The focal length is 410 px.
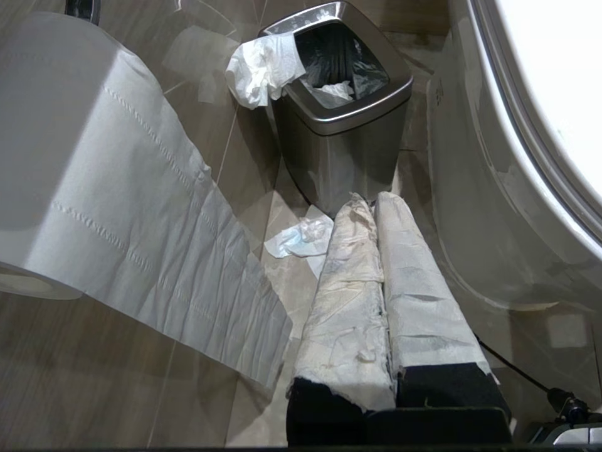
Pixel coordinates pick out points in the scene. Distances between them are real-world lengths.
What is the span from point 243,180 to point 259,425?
0.403 metres

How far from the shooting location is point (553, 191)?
1.049 ft

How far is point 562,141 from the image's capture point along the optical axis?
309mm

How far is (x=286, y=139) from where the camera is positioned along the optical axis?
2.233 feet

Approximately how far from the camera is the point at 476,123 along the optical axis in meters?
0.426

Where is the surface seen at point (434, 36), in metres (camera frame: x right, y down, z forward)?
(0.345, -0.488, 1.020)

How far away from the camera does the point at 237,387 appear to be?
0.697 metres

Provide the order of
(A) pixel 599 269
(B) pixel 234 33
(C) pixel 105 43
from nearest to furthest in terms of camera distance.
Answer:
(C) pixel 105 43 < (A) pixel 599 269 < (B) pixel 234 33

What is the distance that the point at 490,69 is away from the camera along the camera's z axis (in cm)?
39.4

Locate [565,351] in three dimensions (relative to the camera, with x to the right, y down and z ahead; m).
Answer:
(0.439, 0.208, 0.629)

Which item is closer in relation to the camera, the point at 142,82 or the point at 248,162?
the point at 142,82

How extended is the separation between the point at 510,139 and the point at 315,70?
42.9cm

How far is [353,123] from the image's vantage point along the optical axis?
0.564 metres

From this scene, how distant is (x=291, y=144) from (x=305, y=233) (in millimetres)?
195

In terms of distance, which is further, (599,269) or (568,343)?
(568,343)

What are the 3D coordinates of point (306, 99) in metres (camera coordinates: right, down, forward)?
(0.009, -0.178, 0.574)

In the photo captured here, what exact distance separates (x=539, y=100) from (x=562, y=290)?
200mm

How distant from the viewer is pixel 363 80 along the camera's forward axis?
2.208 feet

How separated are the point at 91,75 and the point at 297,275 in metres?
0.631

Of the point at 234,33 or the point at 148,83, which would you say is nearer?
the point at 148,83

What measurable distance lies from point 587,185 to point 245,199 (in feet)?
1.620

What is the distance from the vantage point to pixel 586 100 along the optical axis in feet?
1.062

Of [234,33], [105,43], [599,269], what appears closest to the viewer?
[105,43]
